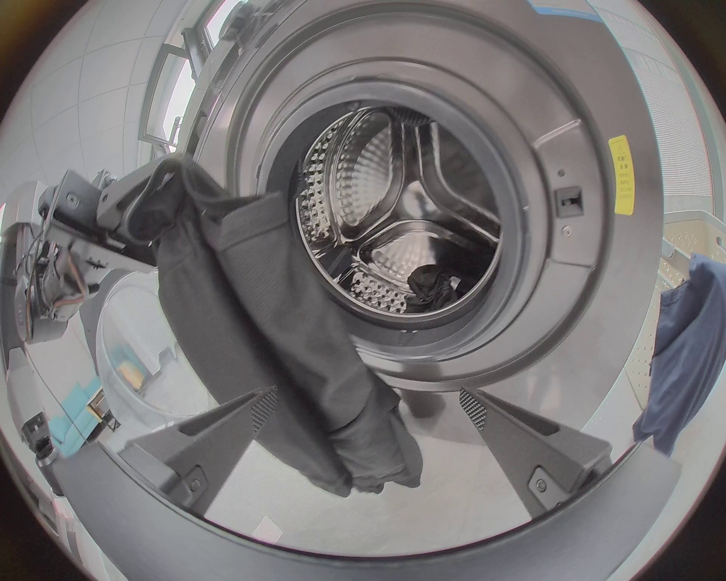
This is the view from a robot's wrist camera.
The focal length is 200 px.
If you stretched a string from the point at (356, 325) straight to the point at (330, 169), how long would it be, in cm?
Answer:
39.3 centimetres
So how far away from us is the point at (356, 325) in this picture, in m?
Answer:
0.320 metres
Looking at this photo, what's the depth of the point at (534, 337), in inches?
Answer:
6.0 inches
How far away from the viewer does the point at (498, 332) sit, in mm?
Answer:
170 millimetres
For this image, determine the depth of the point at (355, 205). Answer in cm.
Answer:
49.3 centimetres
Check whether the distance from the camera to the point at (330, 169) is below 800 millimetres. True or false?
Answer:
true
